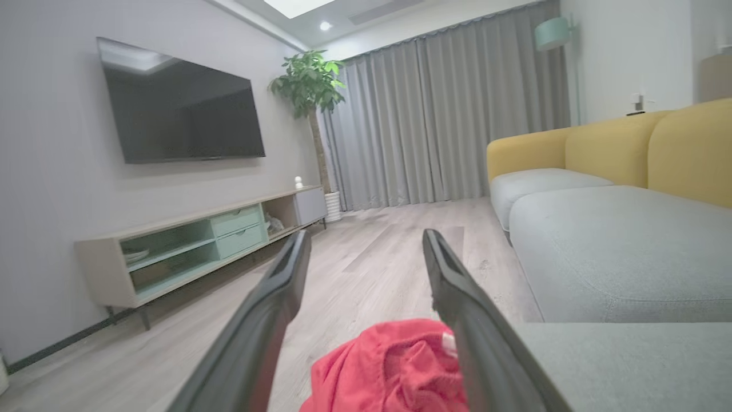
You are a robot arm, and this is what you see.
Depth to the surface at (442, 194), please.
3.74 m
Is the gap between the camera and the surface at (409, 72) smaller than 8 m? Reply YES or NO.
YES
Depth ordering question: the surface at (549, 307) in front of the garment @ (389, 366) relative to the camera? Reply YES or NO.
NO
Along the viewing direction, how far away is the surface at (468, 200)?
3.44 m
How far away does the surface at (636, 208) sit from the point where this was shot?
0.84 m
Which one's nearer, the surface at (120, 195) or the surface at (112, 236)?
the surface at (112, 236)
